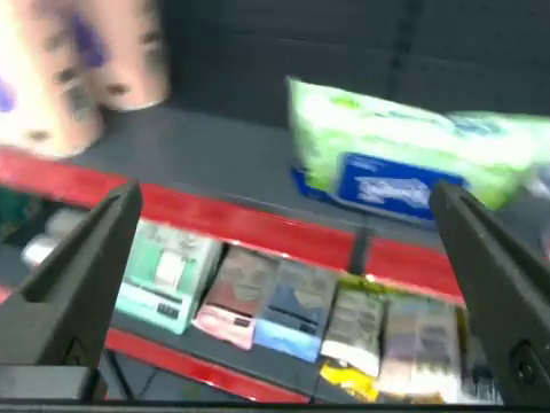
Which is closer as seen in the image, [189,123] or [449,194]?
[449,194]

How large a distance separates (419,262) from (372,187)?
0.246 ft

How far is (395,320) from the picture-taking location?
683 millimetres

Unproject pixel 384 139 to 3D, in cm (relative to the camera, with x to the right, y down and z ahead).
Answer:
(8.0, -5.0, 29.1)

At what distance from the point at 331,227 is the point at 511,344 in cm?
25.8

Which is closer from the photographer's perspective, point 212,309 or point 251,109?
point 251,109

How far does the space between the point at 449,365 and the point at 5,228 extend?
0.92 meters

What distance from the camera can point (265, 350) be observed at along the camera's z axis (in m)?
0.68

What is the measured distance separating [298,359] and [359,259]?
15.51 inches

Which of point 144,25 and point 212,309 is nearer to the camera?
point 144,25

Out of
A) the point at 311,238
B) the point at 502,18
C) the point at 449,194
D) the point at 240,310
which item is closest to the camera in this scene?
the point at 449,194

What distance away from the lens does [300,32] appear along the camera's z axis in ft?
1.75

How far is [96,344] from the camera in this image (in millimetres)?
90

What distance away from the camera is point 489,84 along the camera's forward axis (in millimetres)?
501

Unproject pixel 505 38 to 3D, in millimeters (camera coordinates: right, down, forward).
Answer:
(273, -200, 469)

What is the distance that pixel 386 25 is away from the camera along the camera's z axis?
1.631ft

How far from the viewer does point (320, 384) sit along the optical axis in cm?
64.2

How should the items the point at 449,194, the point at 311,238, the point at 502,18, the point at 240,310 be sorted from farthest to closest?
1. the point at 240,310
2. the point at 502,18
3. the point at 311,238
4. the point at 449,194

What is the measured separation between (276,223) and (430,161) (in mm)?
139

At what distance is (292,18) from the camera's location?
529 mm

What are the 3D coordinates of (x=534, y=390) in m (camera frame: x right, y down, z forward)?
(0.051, 0.037, 0.079)

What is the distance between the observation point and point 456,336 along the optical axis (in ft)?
2.07

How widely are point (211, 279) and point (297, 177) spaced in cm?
42.5
